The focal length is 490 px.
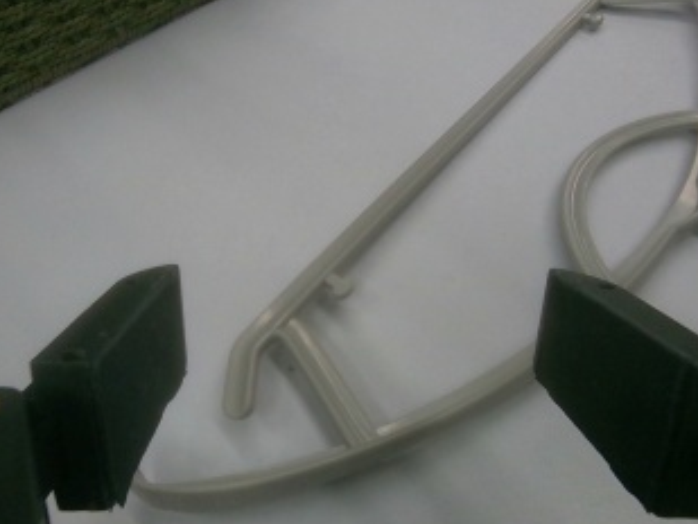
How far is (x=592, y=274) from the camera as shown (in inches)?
7.26

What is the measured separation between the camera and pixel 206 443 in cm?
16.1

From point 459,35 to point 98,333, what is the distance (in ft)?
0.935

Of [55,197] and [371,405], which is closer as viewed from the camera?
[371,405]

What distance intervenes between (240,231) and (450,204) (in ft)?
0.303

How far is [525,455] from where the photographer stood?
155mm

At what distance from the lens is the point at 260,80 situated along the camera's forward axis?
280 millimetres

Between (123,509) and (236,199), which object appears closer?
(123,509)

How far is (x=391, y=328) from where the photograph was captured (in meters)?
0.182

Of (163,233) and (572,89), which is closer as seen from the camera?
(163,233)

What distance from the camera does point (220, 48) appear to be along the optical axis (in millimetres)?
304

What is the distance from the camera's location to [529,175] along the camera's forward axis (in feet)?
0.733

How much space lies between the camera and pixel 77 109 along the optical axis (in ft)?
0.902

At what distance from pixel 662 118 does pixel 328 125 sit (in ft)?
0.506

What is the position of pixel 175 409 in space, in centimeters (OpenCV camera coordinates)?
(-6.1, 5.2, 16.8)

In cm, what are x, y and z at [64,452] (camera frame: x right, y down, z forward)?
(-3.9, 2.6, 6.5)

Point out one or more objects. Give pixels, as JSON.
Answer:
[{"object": "hanger", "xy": [355, 238]}]

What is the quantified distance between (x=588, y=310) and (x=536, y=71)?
221 millimetres
